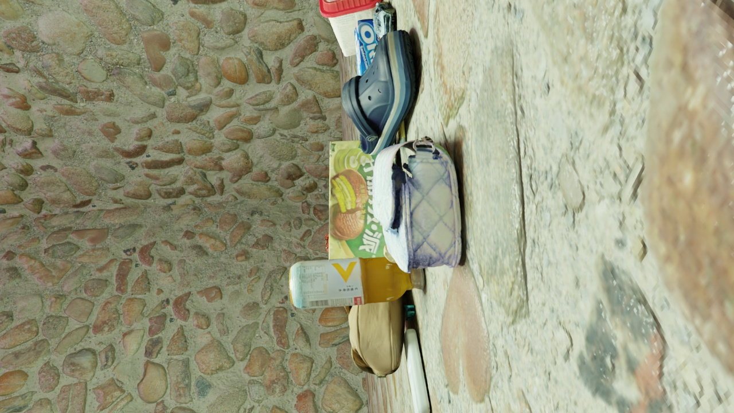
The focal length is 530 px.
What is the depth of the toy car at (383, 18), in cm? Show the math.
Edges: (380, 2), (380, 39)
Physical span: about 6.1 cm
Span in the image = 39 - 2 = 37 px
Depth = focal length * physical span / span in the image = 530 * 6.1 / 37 = 87.4 cm
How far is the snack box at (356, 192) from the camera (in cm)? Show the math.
Edges: (354, 140), (357, 257)
Physical span: about 19.7 cm
Span in the image = sqrt((357 - 354)^2 + (257 - 140)^2) = 117 px
Depth = focal length * physical span / span in the image = 530 * 19.7 / 117 = 89.2 cm
